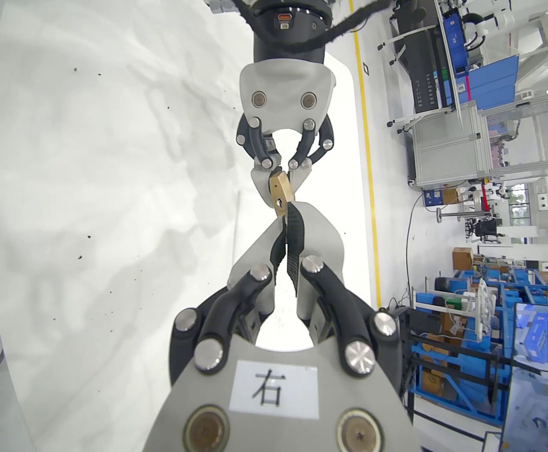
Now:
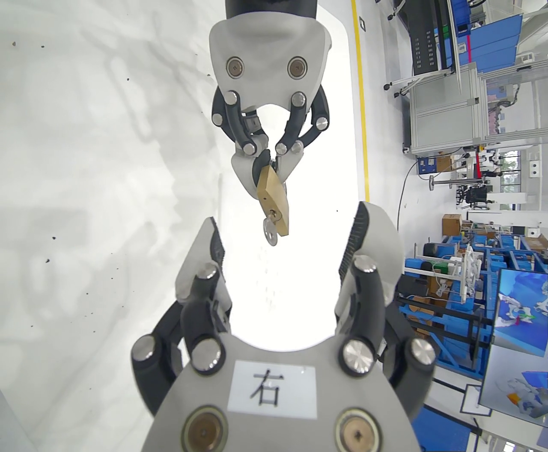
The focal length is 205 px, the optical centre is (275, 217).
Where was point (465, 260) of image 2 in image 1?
[479, 295]
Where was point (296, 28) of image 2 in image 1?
[309, 71]
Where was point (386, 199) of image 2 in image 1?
[393, 230]
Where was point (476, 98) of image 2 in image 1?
[477, 133]
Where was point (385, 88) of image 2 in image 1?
[388, 125]
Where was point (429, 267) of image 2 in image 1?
[441, 303]
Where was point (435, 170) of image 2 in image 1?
[442, 202]
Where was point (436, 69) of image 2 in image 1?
[436, 107]
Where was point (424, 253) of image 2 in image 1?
[436, 288]
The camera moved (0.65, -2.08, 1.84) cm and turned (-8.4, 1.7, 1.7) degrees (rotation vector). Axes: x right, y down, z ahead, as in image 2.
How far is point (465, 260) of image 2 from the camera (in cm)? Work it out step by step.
In image 1: (479, 295)
Lens distortion: too large to triangulate
Estimated depth ≈ 206.7 cm
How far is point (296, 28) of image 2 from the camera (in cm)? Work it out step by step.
In image 1: (309, 71)
Lens distortion: too large to triangulate
Estimated depth ≈ 10.7 cm
